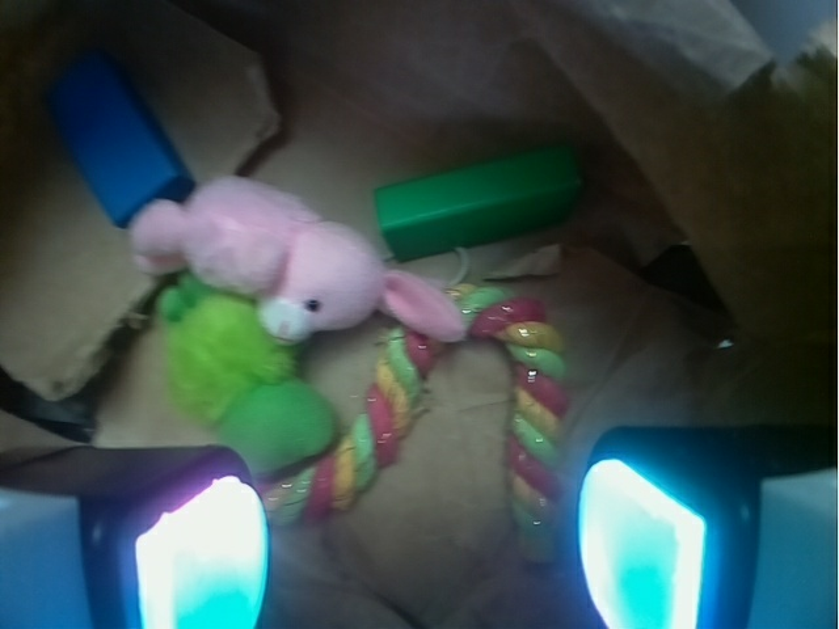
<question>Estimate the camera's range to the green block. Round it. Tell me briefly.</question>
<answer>Estimated at 0.12m.</answer>
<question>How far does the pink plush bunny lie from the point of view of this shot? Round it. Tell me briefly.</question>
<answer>Its depth is about 0.12m.</answer>
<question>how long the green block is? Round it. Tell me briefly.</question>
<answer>0.06m end to end.</answer>
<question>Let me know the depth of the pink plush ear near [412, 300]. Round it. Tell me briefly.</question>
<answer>It's roughly 0.13m from the lens.</answer>
